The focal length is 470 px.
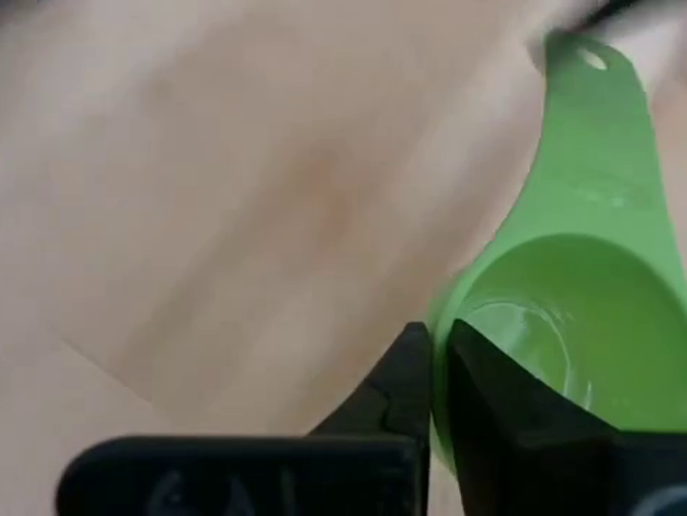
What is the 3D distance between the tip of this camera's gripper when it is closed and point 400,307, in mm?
72

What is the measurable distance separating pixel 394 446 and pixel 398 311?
0.480 feet

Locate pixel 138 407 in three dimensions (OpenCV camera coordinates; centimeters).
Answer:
(-6.4, 4.7, 15.0)

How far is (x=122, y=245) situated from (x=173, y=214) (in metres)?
0.020

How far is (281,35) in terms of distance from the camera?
0.197 m

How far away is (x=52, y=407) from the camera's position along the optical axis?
145mm

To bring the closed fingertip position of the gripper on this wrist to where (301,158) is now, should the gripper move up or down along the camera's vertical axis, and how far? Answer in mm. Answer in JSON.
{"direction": "up", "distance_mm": 58}

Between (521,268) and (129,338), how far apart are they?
12.3 centimetres

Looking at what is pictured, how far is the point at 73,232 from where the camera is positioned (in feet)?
0.520

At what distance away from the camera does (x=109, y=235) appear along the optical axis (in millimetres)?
161

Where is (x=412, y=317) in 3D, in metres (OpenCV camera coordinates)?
(0.028, 0.023, 0.180)

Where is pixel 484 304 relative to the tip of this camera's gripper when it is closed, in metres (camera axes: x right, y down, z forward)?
(0.018, -0.007, 0.014)

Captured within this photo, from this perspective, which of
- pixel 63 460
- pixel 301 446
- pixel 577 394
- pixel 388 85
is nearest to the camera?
pixel 301 446

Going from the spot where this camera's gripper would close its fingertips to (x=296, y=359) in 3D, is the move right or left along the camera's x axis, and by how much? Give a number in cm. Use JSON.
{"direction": "left", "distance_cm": 3.6}

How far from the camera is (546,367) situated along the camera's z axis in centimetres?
12.2

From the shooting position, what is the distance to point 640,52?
0.254 m

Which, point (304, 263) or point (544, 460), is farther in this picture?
point (304, 263)

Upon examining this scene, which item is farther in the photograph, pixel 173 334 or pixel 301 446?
pixel 173 334

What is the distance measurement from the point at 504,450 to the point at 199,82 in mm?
172

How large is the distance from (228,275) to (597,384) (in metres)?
0.122

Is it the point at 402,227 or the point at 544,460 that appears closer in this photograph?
the point at 544,460

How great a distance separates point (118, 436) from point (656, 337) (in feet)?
0.512

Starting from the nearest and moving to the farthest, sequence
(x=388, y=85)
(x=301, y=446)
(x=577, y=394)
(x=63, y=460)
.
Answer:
1. (x=301, y=446)
2. (x=577, y=394)
3. (x=63, y=460)
4. (x=388, y=85)

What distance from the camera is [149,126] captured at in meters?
0.173

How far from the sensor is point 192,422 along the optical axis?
153 millimetres

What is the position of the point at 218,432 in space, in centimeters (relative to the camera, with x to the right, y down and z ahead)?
(-4.0, 5.7, 15.4)

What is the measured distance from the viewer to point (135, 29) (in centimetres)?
18.1
